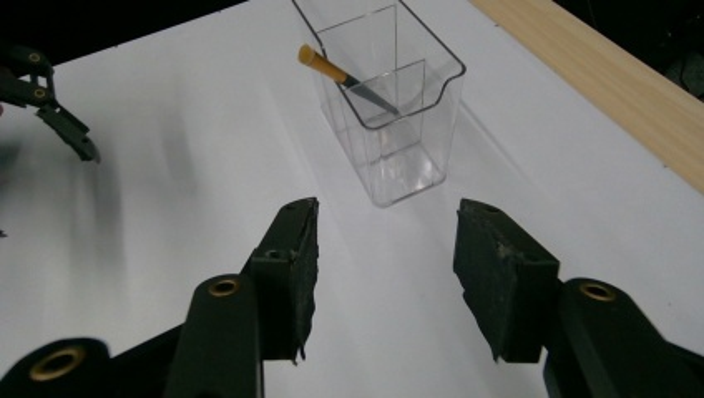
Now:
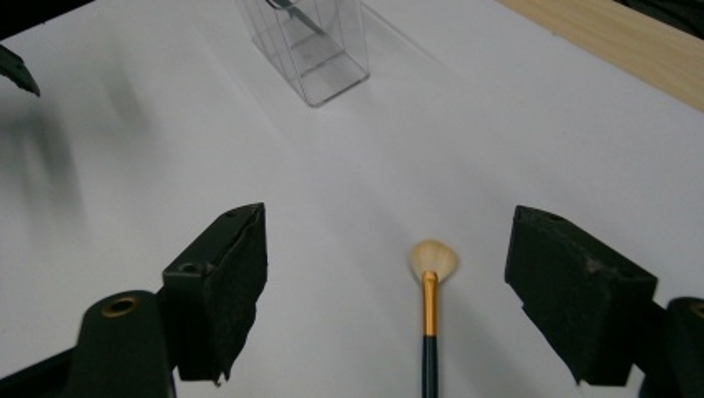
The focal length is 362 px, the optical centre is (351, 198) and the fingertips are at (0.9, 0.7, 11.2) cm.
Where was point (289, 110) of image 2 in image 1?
[352, 202]
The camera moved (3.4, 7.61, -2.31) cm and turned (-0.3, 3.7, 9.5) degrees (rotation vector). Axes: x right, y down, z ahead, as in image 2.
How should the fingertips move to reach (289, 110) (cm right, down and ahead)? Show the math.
Same point in image 1: (352, 202)
Lens distortion: small
Corrected for the turn = (352, 202) rotated by (0.3, -3.7, -9.5) degrees = (329, 202)
Parallax in y = 202 - 110 = 92 px
Pixels from centre = 202 - 198 = 4 px
Depth = (focal length * move down - pixels from centre * move ahead) / parallax = (362 * 7.61 - 4 * (-2.31)) / 92 = (2754.82 - (-9.24)) / 92 = 2764.06 / 92 = 30.0 cm
Right of the camera = (x - centre x) * depth / focal length = (289 - 351) * 30.0 / 362 = -5.1 cm
Down from the camera = (y - centre y) * depth / focal length = (110 - 198) * 30.0 / 362 = -7.3 cm
From the fingertips = (right, down, depth) - fingertips = (-5.1, -7.3, 30.0) - (0.9, 0.7, 11.2) = (-6.0, -8.0, 18.8) cm
Between the fingers? no
